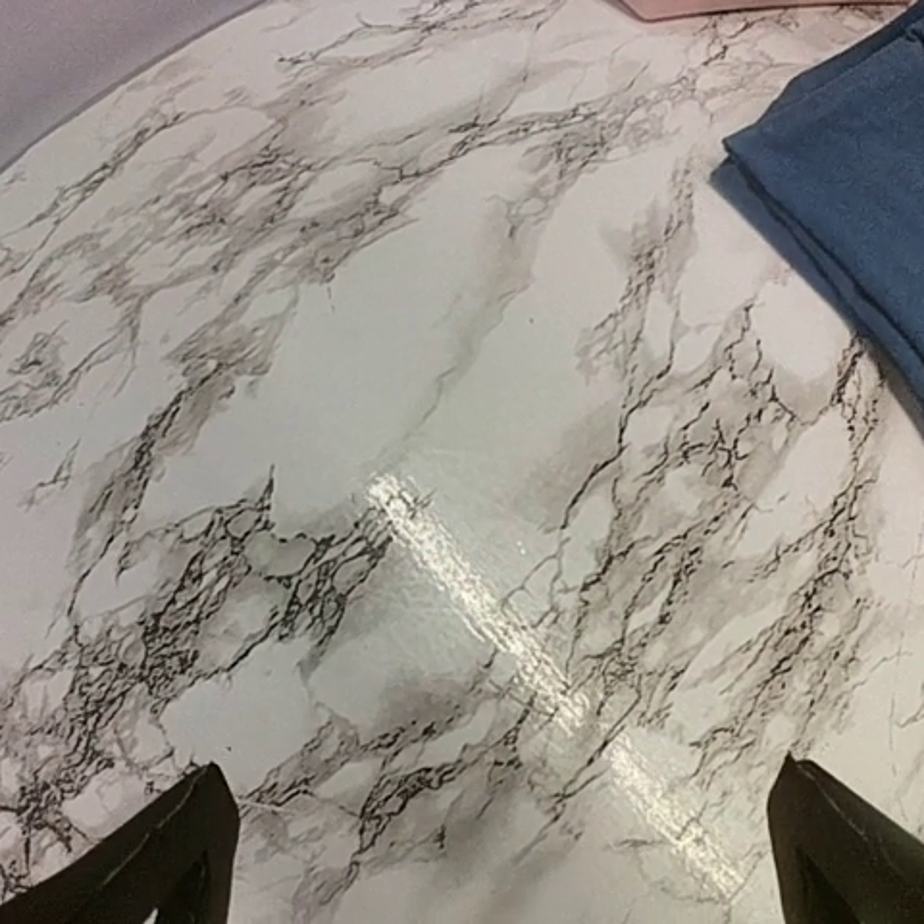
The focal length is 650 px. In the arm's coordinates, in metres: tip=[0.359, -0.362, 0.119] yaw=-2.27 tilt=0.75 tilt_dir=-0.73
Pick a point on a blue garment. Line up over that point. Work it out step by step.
Blue garment: at (923, 164)
Spot straight below the gripper: (496, 747)
Gap right in the image ~ 0.195 m
Gap up in the image ~ 0.224 m
Image right, in the arm's axes = (cos(yaw), sin(yaw)) = (cos(-2.27), sin(-2.27)) = (-0.644, -0.765)
Image up, in the arm's axes = (-sin(yaw), cos(yaw)) = (0.765, -0.644)
Move = gap right * image right + gap up * image up = 0.195 * (-0.644, -0.765) + 0.224 * (0.765, -0.644) = (0.046, -0.293) m
Goal = tip + move = (0.359, -0.362) + (0.046, -0.293) = (0.405, -0.655) m
Length of the move = sqrt(0.046**2 + (-0.293)**2) = 0.297 m
Already lined up (within 0.02 m)? 0.297 >= 0.02, so no
